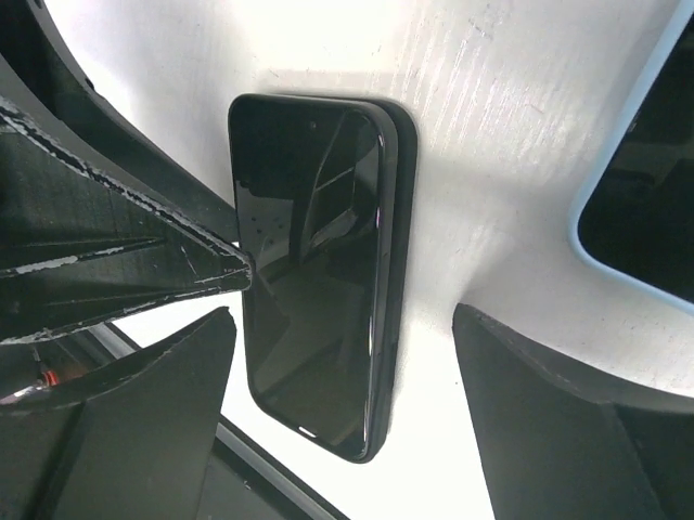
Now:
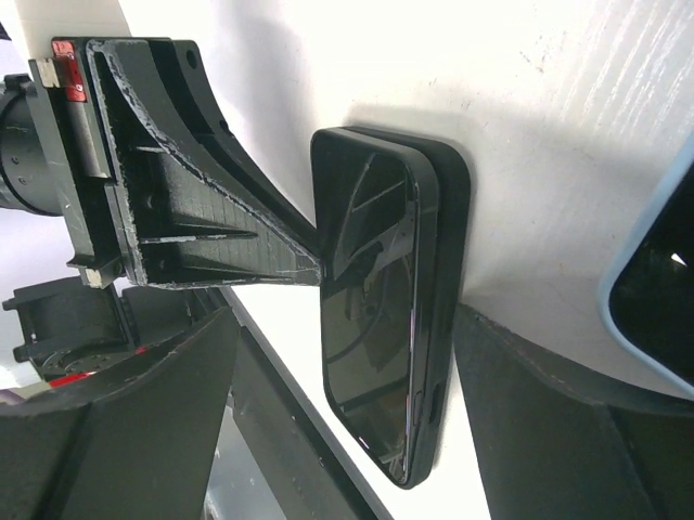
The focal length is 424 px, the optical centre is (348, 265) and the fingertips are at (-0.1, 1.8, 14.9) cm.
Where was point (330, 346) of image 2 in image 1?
[256, 354]
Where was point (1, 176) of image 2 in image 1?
out of view
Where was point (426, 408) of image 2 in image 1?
[384, 372]
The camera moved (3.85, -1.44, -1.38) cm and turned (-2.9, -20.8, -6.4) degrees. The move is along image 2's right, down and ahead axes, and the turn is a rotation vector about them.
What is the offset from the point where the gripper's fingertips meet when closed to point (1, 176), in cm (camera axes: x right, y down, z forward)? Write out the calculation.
Same point in image 1: out of view, so can't triangulate
Depth by eye ≈ 17.9 cm
Right of the camera ≈ -14.8 cm
Down from the camera ≈ -3.8 cm
Offset = (right, down, depth) − fingertips = (-14.8, -3.8, 17.9) − (-0.1, 1.8, 14.9) = (-14.7, -5.6, 3.0) cm
Between the fingers? no
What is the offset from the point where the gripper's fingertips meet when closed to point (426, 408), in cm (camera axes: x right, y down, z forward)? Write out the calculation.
Same point in image 1: (384, 372)
Lens distortion: small
Without the rotation = (384, 372) rotated by (2.9, 20.8, 6.4) degrees = (537, 371)
Shift in x = 537 − 426 = 111 px
Pixels from centre = 537 − 348 = 189 px
Depth = (focal length × move right − pixels from centre × move ahead) ÷ shift = (424 × 3.85 − 189 × (-1.38)) ÷ 111 = (1632.4 − (-260.82)) ÷ 111 = 1893.22 ÷ 111 = 17.1 cm
Right of the camera = (x − centre x) × depth ÷ focal length = (426 − 348) × 17.1 ÷ 424 = 3.1 cm
Down from the camera = (y − centre y) × depth ÷ focal length = (408 − 265) × 17.1 ÷ 424 = 5.8 cm
Offset = (right, down, depth) − fingertips = (3.1, 5.8, 17.1) − (-0.1, 1.8, 14.9) = (3.2, 4.0, 2.2) cm
Between the fingers? no
